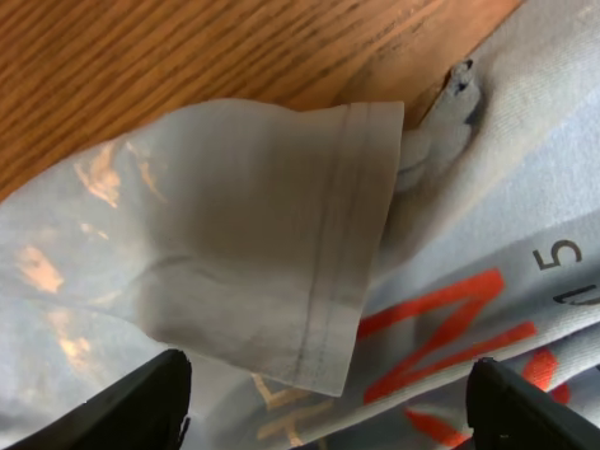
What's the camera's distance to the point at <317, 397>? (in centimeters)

approximately 15.2 cm

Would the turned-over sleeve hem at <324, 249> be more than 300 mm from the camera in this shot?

no

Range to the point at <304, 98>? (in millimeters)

approximately 130 mm

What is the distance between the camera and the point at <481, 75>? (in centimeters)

approximately 11.7 cm

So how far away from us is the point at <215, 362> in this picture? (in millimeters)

approximately 163 mm

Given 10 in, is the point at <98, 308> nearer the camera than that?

yes

